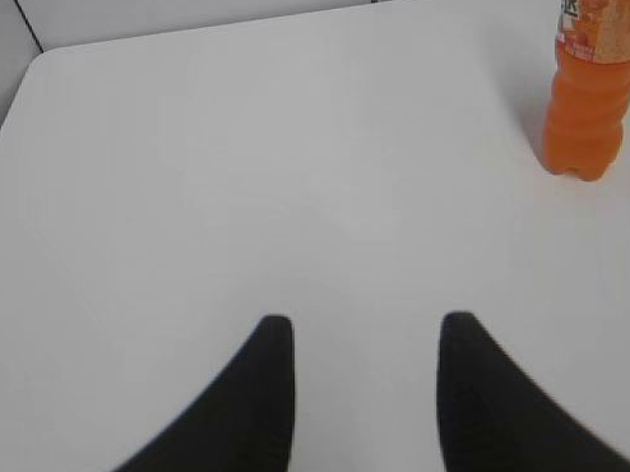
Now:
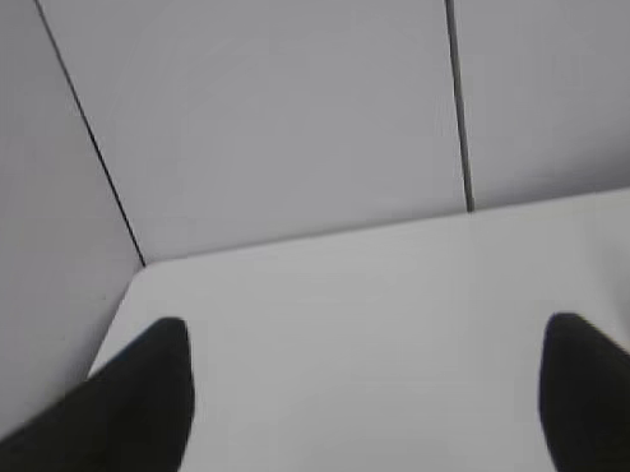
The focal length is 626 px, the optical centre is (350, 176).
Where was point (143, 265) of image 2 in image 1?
[40, 51]
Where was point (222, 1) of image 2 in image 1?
out of view
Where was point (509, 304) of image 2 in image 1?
[403, 81]
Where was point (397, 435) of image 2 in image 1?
[296, 185]
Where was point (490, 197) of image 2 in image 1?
out of view
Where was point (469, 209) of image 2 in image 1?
[373, 0]
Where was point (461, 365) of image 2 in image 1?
[355, 130]
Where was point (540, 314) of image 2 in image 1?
[429, 88]
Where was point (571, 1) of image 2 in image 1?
out of view
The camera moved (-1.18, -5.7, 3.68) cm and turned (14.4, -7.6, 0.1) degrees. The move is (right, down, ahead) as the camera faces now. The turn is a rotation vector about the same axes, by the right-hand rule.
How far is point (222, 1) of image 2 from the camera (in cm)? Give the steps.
In image 1: out of view, so can't triangulate
Depth by eye ≈ 64.1 cm
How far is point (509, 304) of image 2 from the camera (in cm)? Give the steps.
In image 1: (403, 81)
Lens distortion: small
With the camera's turn undone = (403, 81) rotated by (-14.4, 7.6, -0.1) degrees = (488, 239)
Parallax in y = 239 - 304 = -65 px
Pixels from centre = 239 - 176 = 63 px
Depth = (focal length · move down - pixels from centre · move ahead) / parallax = (626 · (-5.7) - 63 · 3.68) / (-65) = (-3568.2 - 231.84) / (-65) = -3800.04 / (-65) = 58.5 cm
